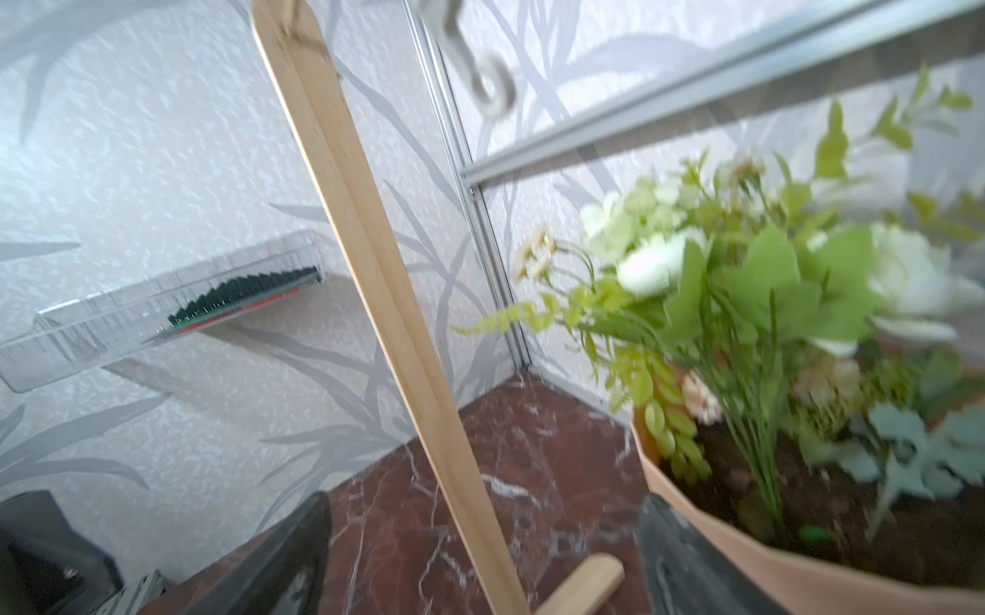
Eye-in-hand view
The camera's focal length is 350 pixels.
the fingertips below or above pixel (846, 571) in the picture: above
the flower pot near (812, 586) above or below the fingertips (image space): below
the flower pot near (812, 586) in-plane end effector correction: 15 centimeters right; 8 centimeters down
